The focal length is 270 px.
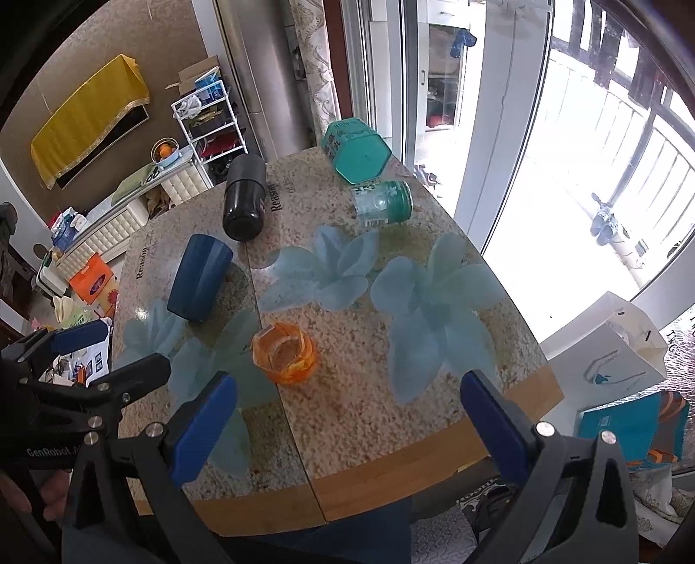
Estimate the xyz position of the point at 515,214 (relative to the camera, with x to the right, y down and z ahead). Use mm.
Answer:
(471, -233, 632)

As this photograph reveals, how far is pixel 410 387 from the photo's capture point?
0.28 m

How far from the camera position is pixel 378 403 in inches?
10.94

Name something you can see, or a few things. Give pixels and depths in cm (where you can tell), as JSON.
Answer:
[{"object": "white wire shelf", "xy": [209, 123]}, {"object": "small jar", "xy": [382, 203], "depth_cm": 35.2}, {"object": "green hexagonal tin", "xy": [356, 149], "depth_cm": 39.5}, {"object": "blue cup", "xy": [199, 277], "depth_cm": 32.3}, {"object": "yellow cloth", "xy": [91, 115]}, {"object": "black flask", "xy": [244, 197], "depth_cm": 37.4}]

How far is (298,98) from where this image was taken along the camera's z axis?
1297 millimetres

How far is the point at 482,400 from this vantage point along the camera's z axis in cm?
9.0

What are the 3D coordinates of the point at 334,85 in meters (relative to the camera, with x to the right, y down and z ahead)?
(-0.090, -1.176, 1.151)

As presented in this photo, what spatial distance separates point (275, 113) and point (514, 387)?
168.3 cm

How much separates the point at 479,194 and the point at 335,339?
0.68 metres

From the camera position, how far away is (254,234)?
1.294 feet

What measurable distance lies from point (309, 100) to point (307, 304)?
5.178ft

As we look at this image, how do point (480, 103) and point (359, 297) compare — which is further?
point (480, 103)

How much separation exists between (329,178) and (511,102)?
478mm

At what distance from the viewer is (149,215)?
1.52 m

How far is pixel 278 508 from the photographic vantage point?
0.22m

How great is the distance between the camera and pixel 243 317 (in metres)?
0.35

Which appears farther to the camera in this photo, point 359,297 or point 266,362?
point 359,297
